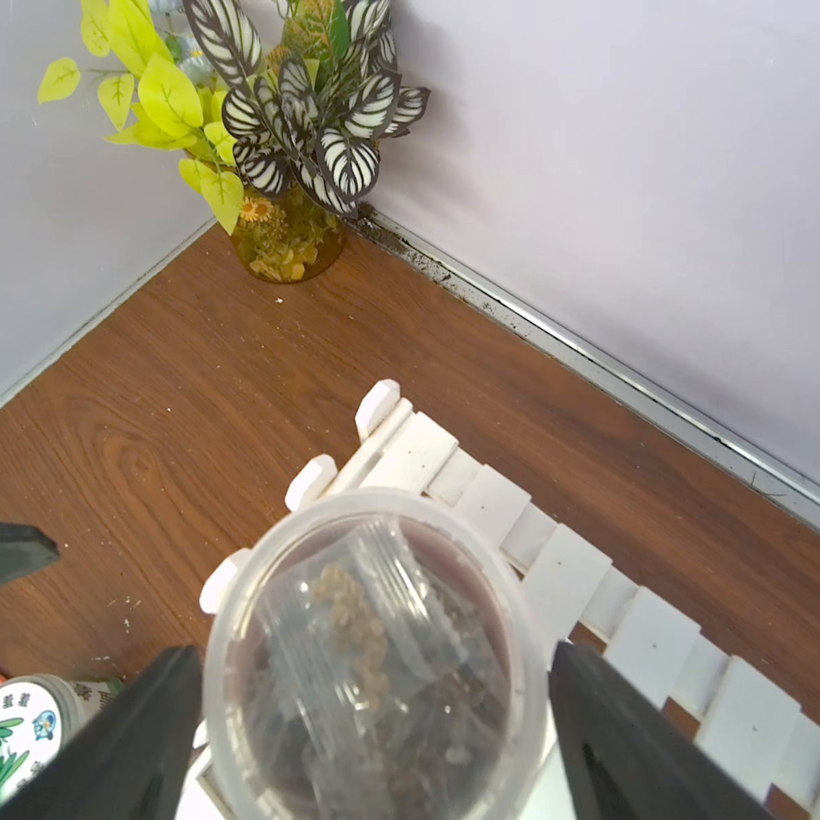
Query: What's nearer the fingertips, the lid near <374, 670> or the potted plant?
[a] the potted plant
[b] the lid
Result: [b] the lid
